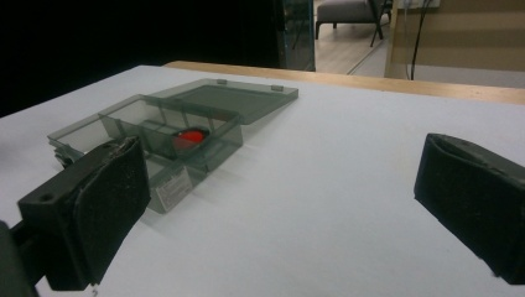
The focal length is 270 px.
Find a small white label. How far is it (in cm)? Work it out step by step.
Location: (176, 188)
Opposite edges: (160, 201), (188, 178)
Apparent size = √((188 - 160)² + (201 - 178)²) = 36 px
Real size ≈ 3.4 cm
Depth = focal length × real size / apparent size = 270 × 3.4 / 36 = 25.5 cm
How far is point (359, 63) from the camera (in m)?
2.441
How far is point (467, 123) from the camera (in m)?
0.284
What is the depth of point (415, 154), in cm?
25.6
